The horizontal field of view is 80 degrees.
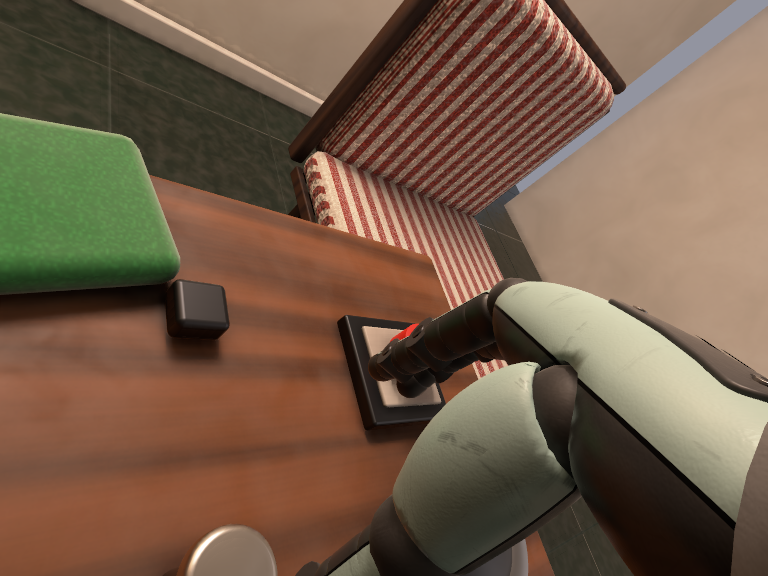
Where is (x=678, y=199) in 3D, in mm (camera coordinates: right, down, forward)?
(1777, -534, 2738)

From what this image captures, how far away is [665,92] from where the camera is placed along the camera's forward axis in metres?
2.871

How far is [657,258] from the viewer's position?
277.5cm

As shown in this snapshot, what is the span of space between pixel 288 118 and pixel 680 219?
7.648 feet

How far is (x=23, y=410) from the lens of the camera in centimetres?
22.4

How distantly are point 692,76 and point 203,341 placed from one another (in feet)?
11.314

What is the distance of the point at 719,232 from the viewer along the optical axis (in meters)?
2.571

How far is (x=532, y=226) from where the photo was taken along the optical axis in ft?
11.145

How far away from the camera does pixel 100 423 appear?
0.798 feet

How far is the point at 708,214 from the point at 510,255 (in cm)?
113.8

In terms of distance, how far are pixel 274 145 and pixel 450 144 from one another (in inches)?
36.67

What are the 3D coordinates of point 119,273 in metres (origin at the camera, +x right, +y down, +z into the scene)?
(-0.158, -0.009, 0.270)

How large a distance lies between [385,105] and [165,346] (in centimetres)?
93.8

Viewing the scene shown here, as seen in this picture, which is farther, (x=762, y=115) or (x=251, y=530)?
(x=762, y=115)

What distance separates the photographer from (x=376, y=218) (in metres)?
1.173

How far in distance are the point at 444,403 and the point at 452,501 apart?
0.362 m

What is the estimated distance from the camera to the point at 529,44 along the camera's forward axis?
104.7 cm

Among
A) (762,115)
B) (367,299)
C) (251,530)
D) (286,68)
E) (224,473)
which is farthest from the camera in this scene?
(762,115)

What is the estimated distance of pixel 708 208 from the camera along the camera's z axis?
2.624 meters

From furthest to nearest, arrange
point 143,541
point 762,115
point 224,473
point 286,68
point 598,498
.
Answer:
point 762,115 > point 286,68 > point 224,473 > point 143,541 > point 598,498

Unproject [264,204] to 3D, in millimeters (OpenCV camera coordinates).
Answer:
(-440, -307, 1669)

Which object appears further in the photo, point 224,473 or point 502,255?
point 502,255

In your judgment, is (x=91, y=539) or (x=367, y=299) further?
(x=367, y=299)
